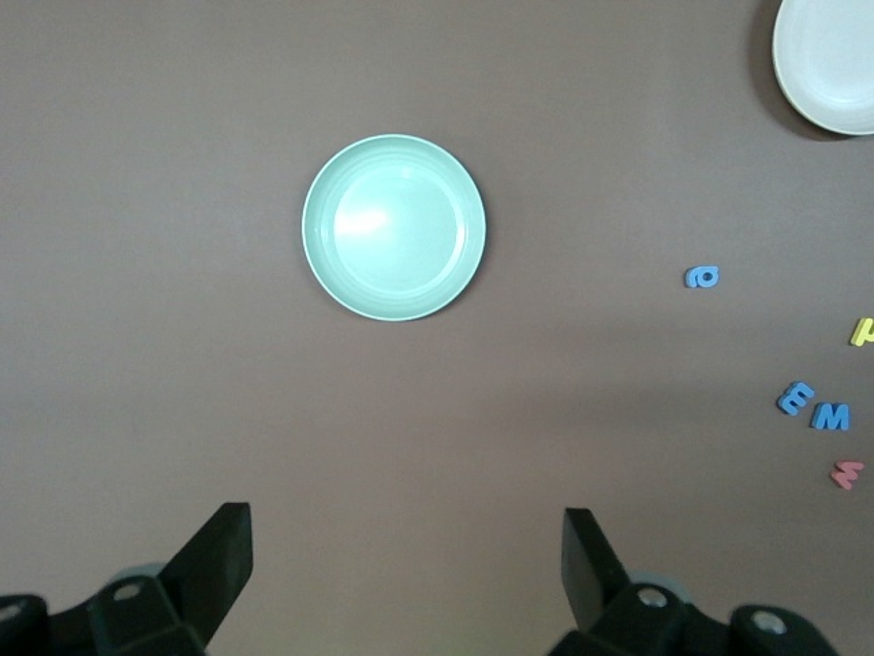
1. Is the green plate near [393, 228]'s width bigger than 0.1 meters? Write 1 for yes and 0 for no.
1
2. Compute the depth of the cream plate near [825, 62] in camera coordinates. Reply in plain English.
Maybe 0.560 meters.
3. How far does the green plate near [393, 228] lie from the point of view of this shot? Reply in plain English.
It's 0.593 meters away.
